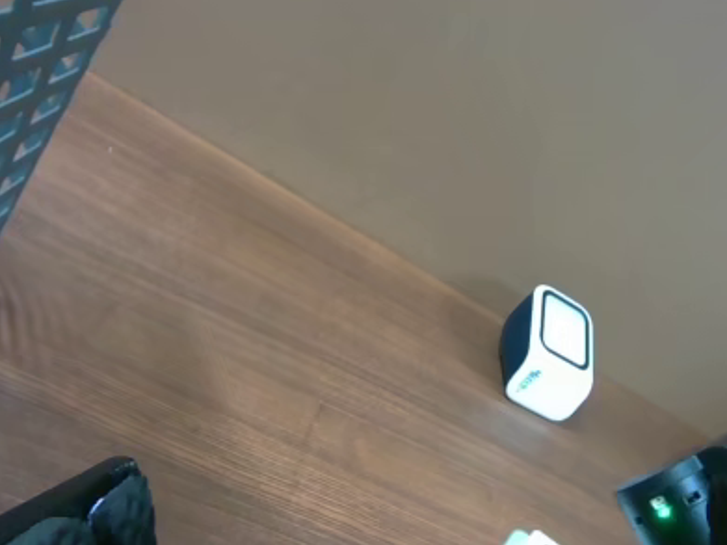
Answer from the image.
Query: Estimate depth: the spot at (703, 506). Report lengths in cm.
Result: 24.0 centimetres
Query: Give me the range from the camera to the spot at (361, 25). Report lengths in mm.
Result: 588 millimetres
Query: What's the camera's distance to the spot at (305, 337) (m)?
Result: 0.527 metres
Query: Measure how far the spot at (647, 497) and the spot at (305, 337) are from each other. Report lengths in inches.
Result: 12.9 inches
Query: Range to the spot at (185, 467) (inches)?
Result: 15.0 inches
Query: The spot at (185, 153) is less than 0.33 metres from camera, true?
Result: nope
